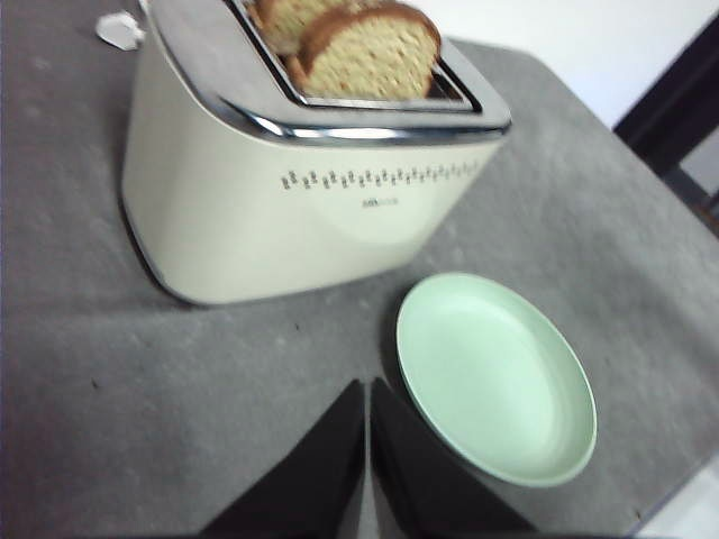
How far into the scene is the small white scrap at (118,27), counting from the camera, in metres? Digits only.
0.533
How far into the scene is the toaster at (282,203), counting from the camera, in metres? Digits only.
0.305
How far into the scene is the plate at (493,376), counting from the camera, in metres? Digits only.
0.469
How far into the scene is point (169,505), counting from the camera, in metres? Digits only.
0.298
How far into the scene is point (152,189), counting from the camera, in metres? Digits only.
0.336
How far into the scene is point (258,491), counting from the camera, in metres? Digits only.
0.076
